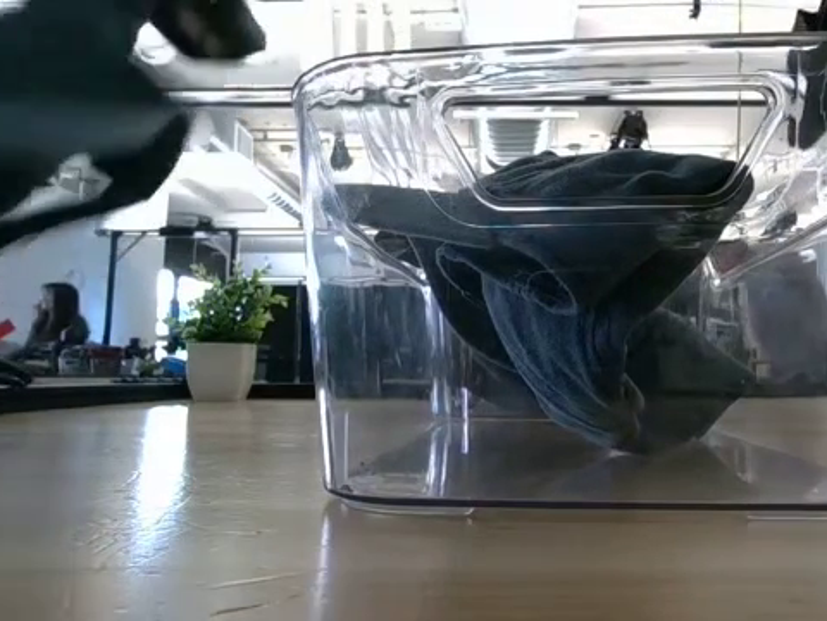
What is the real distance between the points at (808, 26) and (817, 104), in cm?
4.7
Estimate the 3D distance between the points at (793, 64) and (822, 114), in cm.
8.2
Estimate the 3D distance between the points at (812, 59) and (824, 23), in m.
0.013
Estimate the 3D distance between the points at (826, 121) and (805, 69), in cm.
4.8
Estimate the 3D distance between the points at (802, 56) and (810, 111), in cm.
5.0
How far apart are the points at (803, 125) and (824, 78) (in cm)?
4.6
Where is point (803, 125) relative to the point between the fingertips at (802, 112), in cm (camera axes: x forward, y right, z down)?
1.9, 1.1, -0.1
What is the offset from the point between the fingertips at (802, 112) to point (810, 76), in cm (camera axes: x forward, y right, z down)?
-2.2, -0.8, -0.6
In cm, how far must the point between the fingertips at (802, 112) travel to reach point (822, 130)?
2.4
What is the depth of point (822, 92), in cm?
25.6
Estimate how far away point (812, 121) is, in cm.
25.2
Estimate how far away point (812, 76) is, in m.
0.212
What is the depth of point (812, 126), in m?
0.252
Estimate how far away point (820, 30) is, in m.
0.211
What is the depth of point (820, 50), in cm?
21.1
